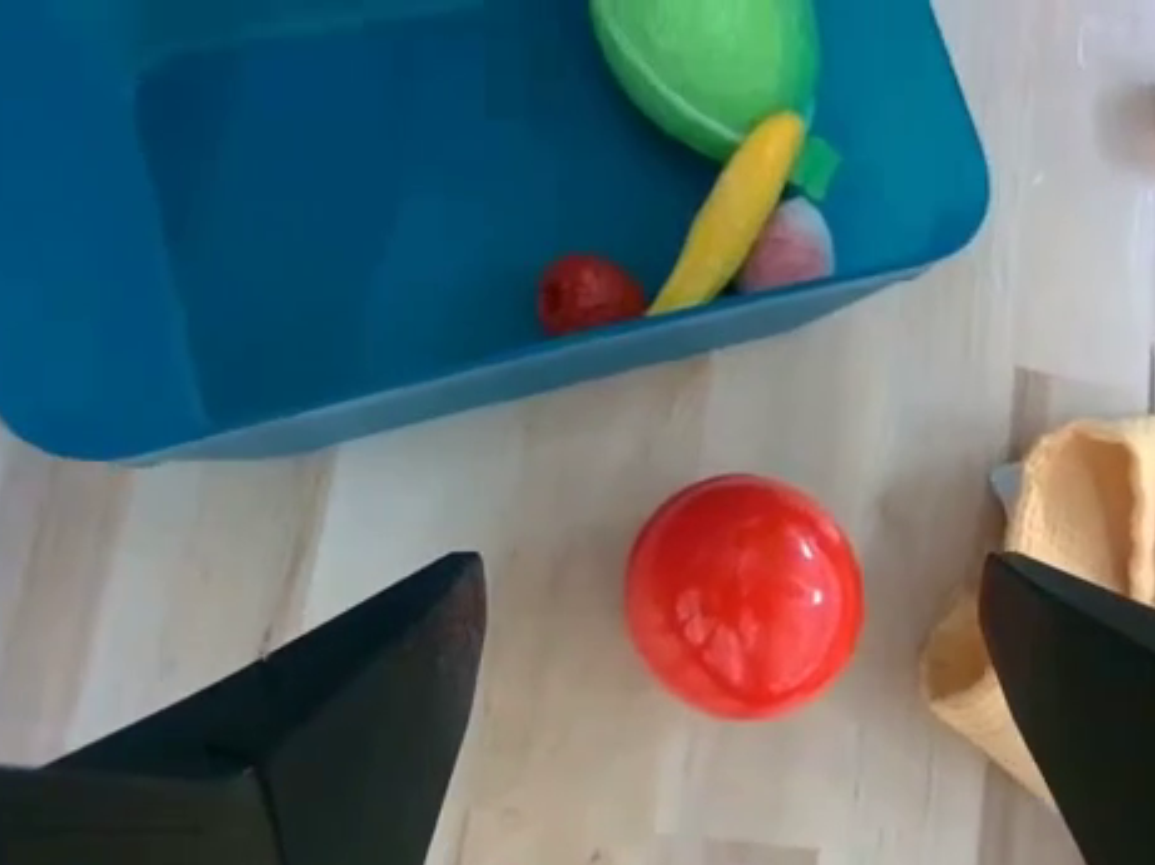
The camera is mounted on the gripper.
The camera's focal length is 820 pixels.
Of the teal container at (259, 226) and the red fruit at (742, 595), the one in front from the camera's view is the red fruit.
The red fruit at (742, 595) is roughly 5 centimetres across.
